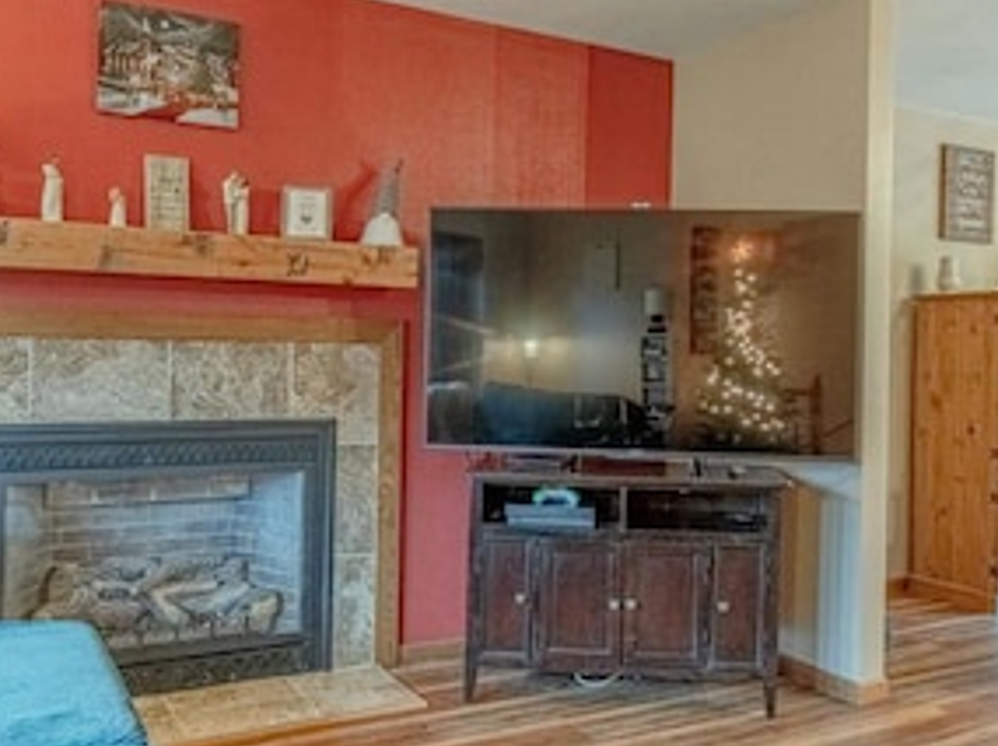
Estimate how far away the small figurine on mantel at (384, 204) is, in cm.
341.0
